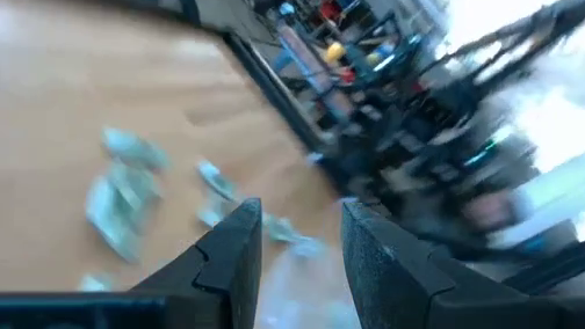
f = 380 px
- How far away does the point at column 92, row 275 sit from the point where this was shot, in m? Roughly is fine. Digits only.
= 0.23
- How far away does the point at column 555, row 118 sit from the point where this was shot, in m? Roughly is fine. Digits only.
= 3.28
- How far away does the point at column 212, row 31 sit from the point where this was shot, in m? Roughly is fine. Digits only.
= 0.72
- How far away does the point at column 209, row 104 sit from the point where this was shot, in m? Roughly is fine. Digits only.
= 0.51
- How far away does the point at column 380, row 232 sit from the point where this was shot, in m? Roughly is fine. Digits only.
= 0.09
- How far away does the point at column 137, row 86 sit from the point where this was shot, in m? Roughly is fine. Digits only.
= 0.40
